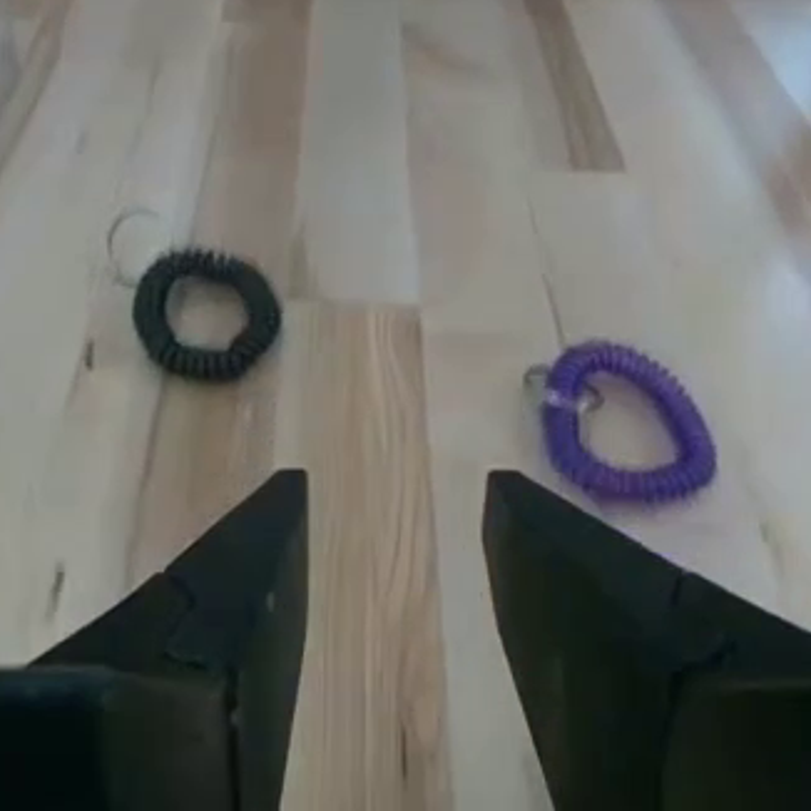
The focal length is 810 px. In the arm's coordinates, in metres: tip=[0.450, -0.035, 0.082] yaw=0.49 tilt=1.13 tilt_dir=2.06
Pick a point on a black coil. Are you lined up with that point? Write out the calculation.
Black coil: at (205, 364)
Spot straight below the gripper: (380, 750)
Error right in the image ~ -0.047 m
Error up in the image ~ 0.105 m
Image right, in the arm's axes = (cos(yaw), sin(yaw)) = (cos(0.49), sin(0.49)) = (0.882, 0.471)
Image up, in the arm's axes = (-sin(yaw), cos(yaw)) = (-0.471, 0.882)
Move = error right * image right + error up * image up = -0.047 * (0.882, 0.471) + 0.105 * (-0.471, 0.882) = (-0.091, 0.070) m
Goal = tip + move = (0.450, -0.035) + (-0.091, 0.070) = (0.359, 0.035) m
Length of the move = sqrt((-0.091)**2 + 0.070**2) = 0.115 m
Lined up (within 0.02 m)? 0.115 >= 0.02, so no
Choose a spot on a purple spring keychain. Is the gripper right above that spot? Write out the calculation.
Purple spring keychain: at (568, 399)
Spot straight below the gripper: (380, 750)
Error right in the image ~ 0.057 m
Error up in the image ~ 0.092 m
Image right, in the arm's axes = (cos(yaw), sin(yaw)) = (cos(0.49), sin(0.49)) = (0.882, 0.471)
Image up, in the arm's axes = (-sin(yaw), cos(yaw)) = (-0.471, 0.882)
Move = error right * image right + error up * image up = 0.057 * (0.882, 0.471) + 0.092 * (-0.471, 0.882) = (0.007, 0.108) m
Goal = tip + move = (0.450, -0.035) + (0.007, 0.108) = (0.457, 0.073) m
Length of the move = sqrt(0.007**2 + 0.108**2) = 0.108 m
Lined up (within 0.02 m)? 0.108 >= 0.02, so no
